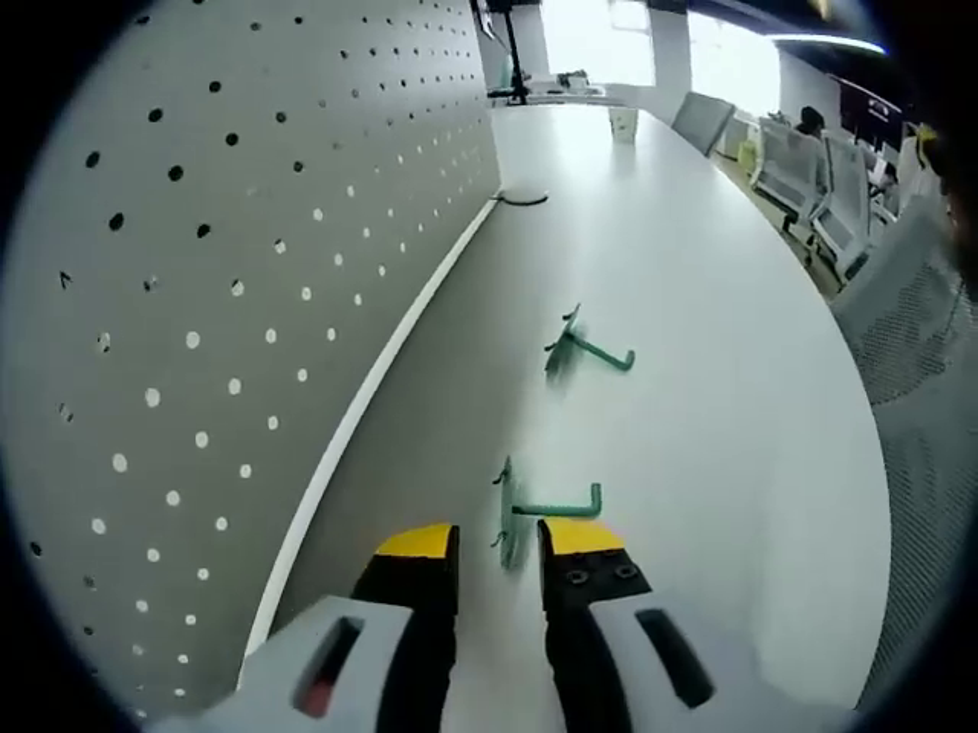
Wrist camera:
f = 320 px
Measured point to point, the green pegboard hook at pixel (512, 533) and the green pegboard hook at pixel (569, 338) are ten centimetres apart.
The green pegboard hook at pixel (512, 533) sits twelve centimetres from the camera.
